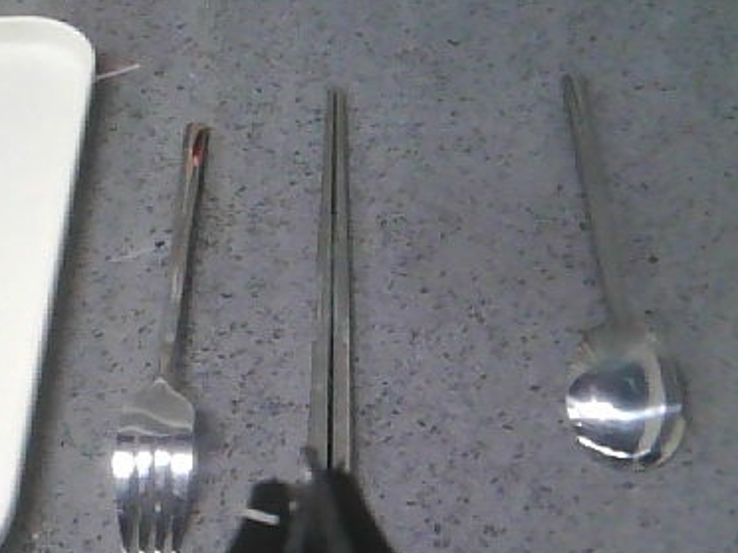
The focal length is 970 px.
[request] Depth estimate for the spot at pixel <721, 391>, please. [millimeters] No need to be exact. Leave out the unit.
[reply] 325
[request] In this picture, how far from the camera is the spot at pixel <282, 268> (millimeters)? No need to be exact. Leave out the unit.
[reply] 353
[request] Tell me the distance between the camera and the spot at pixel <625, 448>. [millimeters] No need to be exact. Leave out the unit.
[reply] 310
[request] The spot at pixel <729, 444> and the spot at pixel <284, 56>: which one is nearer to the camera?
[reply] spot at pixel <729, 444>
